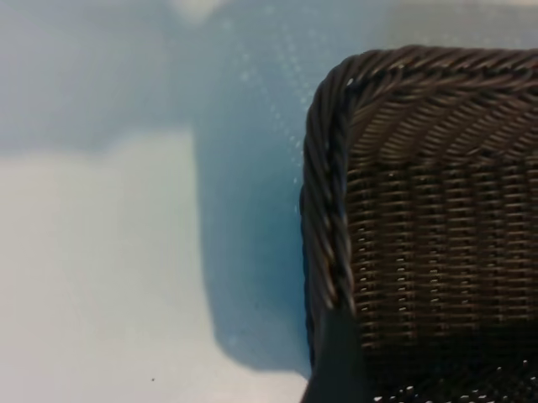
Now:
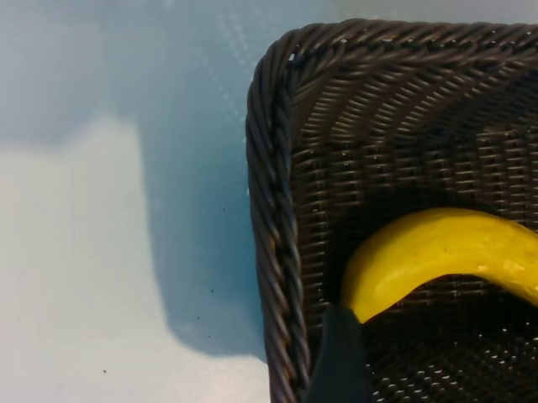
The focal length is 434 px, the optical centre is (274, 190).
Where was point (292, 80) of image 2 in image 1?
[351, 104]
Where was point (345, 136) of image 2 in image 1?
[394, 157]
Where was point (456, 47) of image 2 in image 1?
[511, 73]
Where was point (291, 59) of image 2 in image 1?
[349, 83]
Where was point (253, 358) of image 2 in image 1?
[295, 375]
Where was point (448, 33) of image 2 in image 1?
[504, 59]
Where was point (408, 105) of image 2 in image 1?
[460, 127]
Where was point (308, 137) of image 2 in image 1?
[357, 157]
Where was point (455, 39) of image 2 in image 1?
[510, 66]
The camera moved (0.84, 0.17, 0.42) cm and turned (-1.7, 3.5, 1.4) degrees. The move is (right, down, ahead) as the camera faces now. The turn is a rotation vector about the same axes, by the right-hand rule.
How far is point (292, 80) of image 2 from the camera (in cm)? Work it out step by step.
In image 1: (351, 104)
Lens distortion: small
Without the rotation = (351, 104) rotated by (1.7, -3.5, -1.4) degrees = (322, 90)
Shift in x = 322 − 292 = 30 px
Pixels from centre = 322 − 274 = 48 px
Depth = (focal length × move right − pixels from centre × move ahead) / shift = (434 × 0.84 − 48 × 0.42) / 30 = (364.56 − 20.16) / 30 = 344.4 / 30 = 11.5 cm
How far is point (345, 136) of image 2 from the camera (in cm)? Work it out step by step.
In image 1: (394, 157)
Lens distortion: small
Without the rotation = (394, 157) rotated by (1.7, -3.5, -1.4) degrees = (365, 142)
Shift in x = 365 − 345 = 20 px
Pixels from centre = 365 − 274 = 91 px
Depth = (focal length × move right − pixels from centre × move ahead) / shift = (434 × 0.84 − 91 × 0.42) / 20 = (364.56 − 38.22) / 20 = 326.34 / 20 = 16.3 cm
